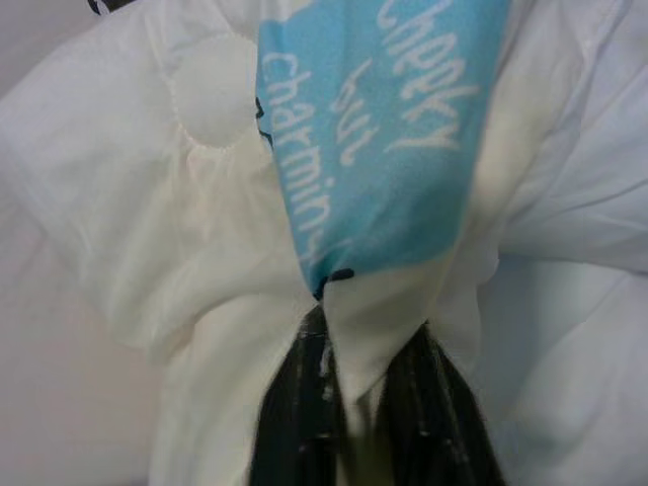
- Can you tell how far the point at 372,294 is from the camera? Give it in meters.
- Roughly 0.073 meters.
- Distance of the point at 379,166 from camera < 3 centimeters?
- nope
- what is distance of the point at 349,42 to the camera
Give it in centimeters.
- 8.2 centimeters.
